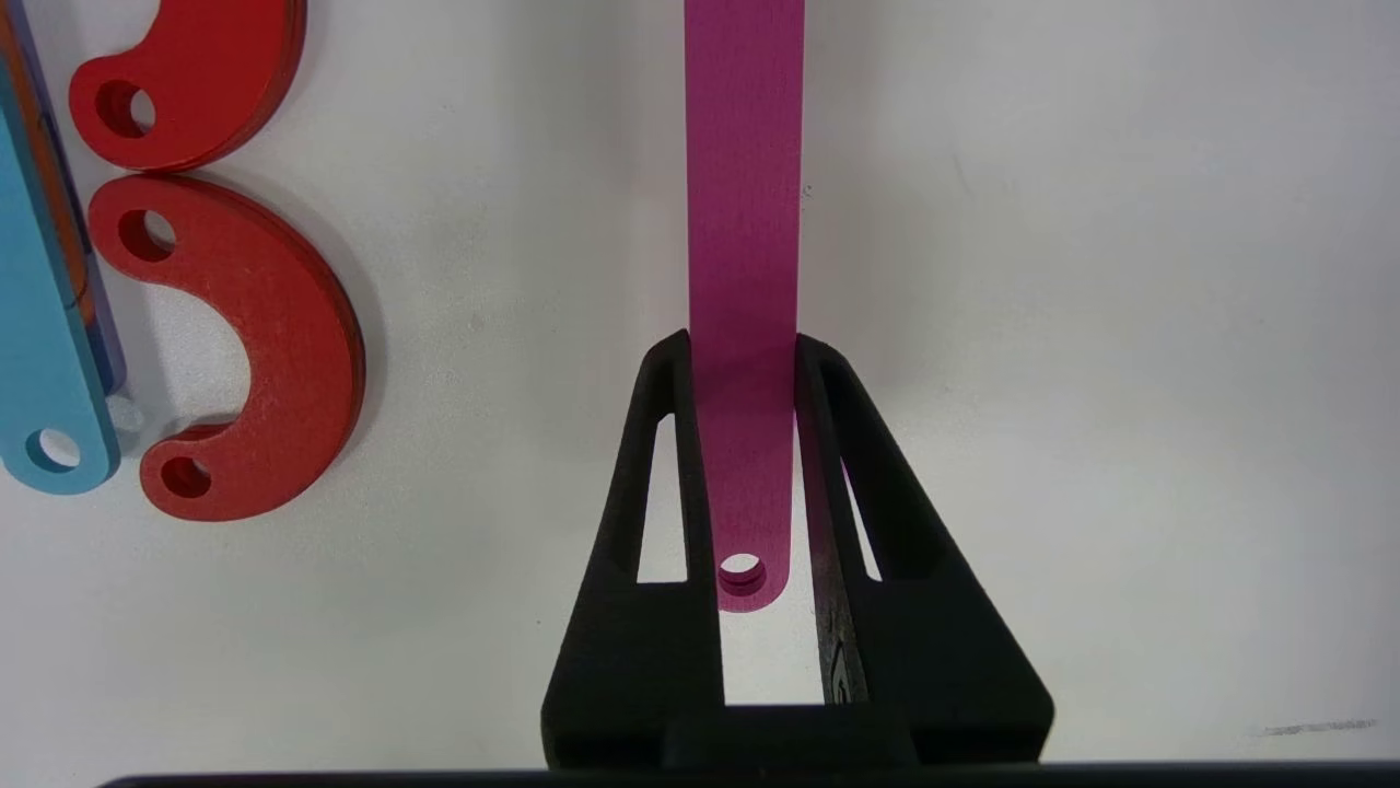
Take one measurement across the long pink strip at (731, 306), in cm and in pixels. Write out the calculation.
True size ~ 1.7 cm
Edge pixels: (689, 306), (796, 306)
Apparent size = 796 - 689 = 107 px
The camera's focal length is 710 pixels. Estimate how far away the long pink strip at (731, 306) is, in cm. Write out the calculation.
Depth = focal length * true size / apparent size = 710 * 1.7 / 107 = 11.3 cm
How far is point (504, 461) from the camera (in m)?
0.160
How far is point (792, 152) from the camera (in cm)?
10.8
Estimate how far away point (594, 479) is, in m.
0.163
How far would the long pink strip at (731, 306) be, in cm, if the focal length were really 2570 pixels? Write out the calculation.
Depth = focal length * true size / apparent size = 2570 * 1.7 / 107 = 40.8 cm
